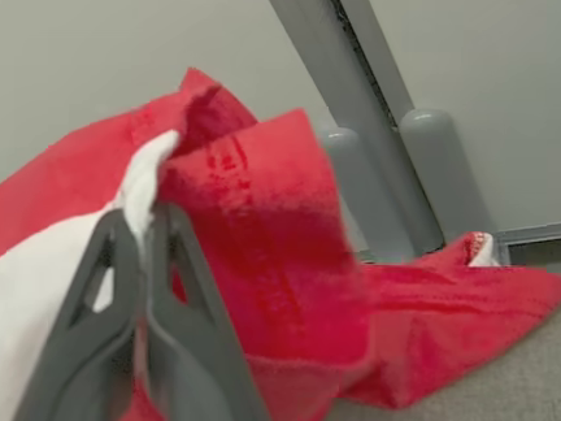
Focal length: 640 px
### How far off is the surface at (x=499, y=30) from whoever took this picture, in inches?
19.1

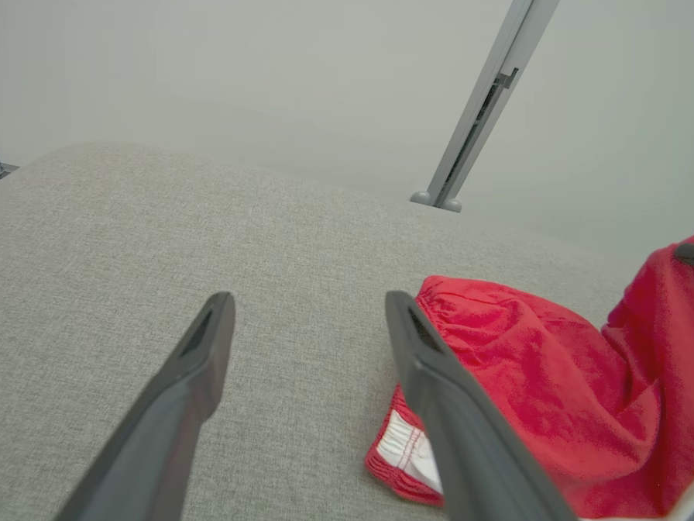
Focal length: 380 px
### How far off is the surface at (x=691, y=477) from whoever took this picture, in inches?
7.0

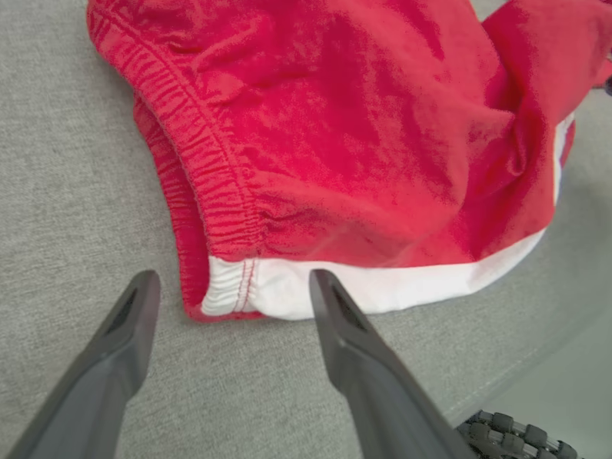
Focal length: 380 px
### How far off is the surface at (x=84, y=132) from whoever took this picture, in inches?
5.6

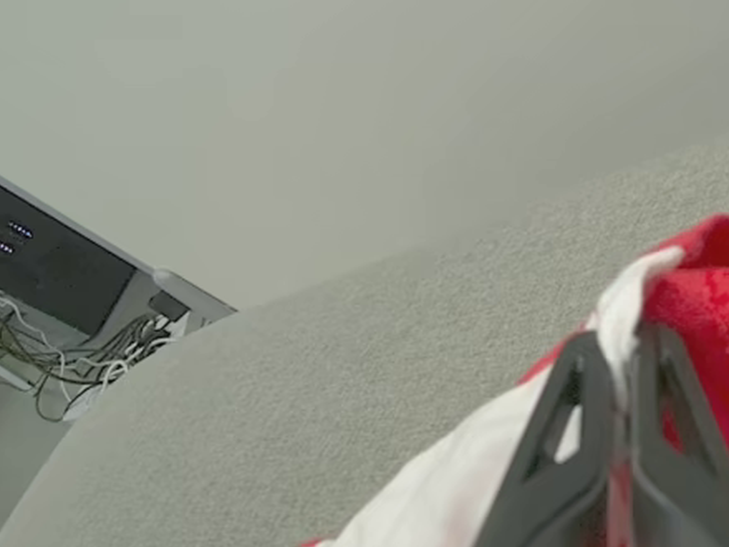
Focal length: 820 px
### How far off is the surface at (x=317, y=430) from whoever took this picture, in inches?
13.7

